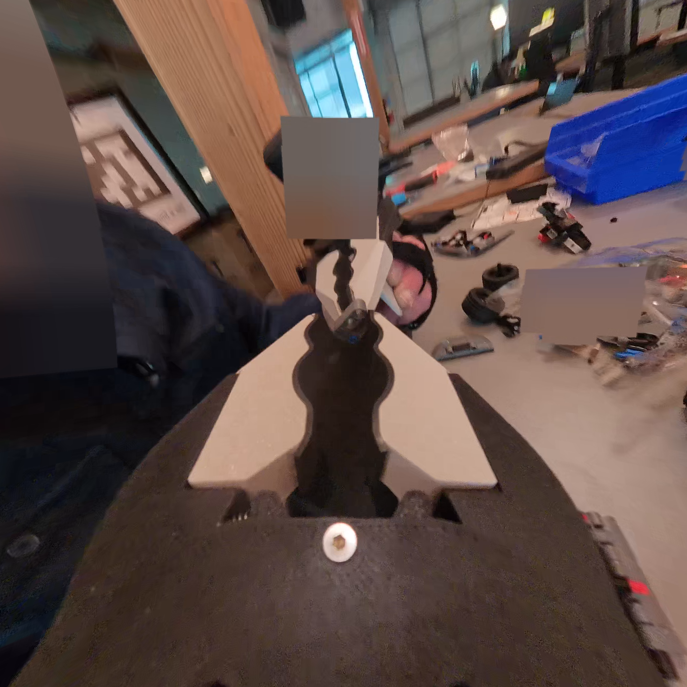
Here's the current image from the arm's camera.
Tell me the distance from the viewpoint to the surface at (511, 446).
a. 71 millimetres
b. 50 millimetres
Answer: a
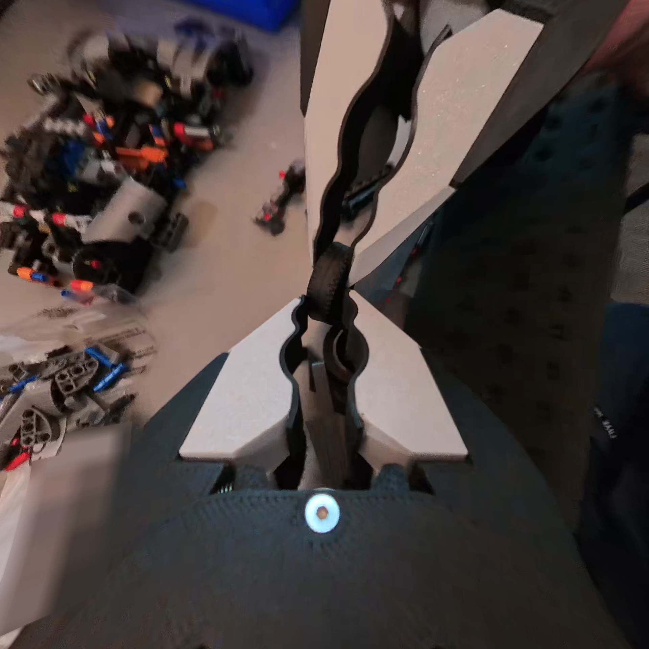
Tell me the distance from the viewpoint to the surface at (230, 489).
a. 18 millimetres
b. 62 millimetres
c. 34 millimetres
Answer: b
